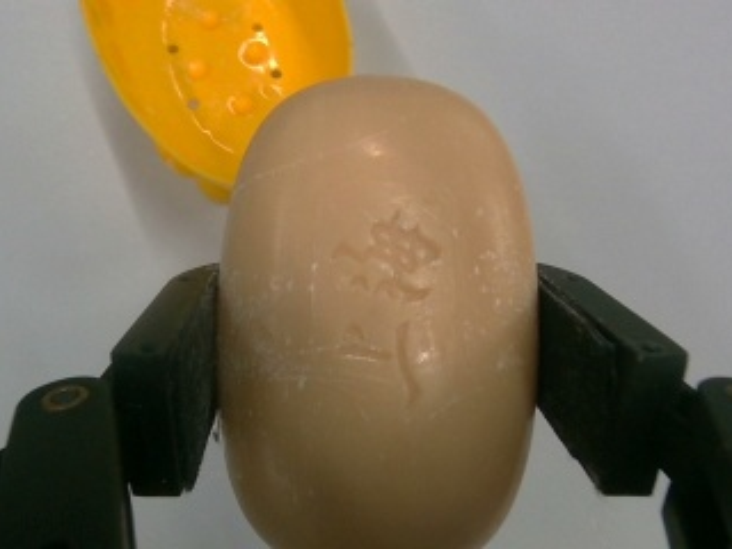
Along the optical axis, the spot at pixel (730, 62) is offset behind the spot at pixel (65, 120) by 3.9 cm.
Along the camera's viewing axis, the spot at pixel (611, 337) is 7.1 cm out.
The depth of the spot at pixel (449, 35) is 21.5 cm.
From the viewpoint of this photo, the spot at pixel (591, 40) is 22.2 cm away.
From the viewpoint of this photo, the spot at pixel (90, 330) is 17.2 cm away.
